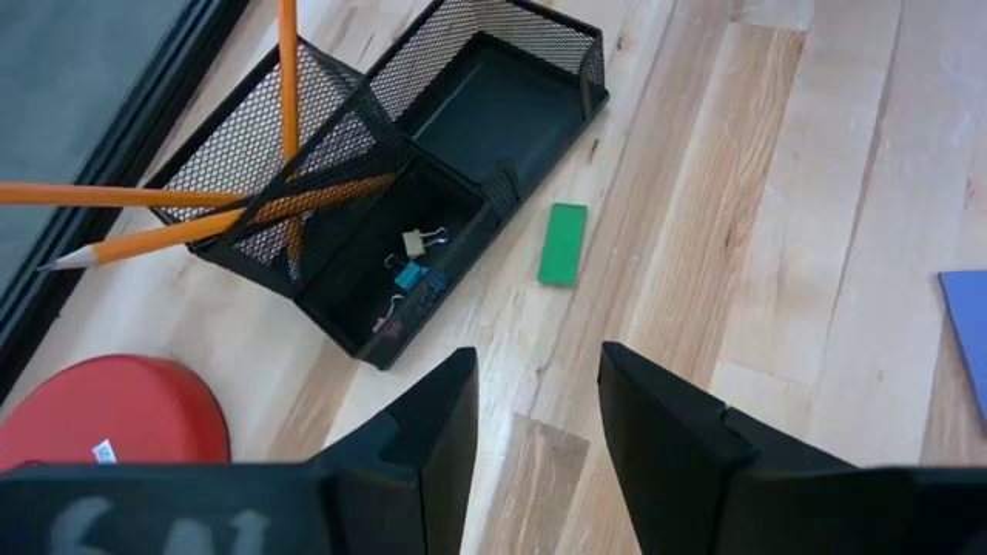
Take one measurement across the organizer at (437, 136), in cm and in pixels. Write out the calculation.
Physical size ≈ 12.7 cm
Edge pixels: (299, 61), (500, 227)
Apparent size = √((500 − 299)² + (227 − 61)²) = 261 px
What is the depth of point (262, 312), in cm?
30.2
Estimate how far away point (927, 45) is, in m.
0.268
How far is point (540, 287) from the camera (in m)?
0.271
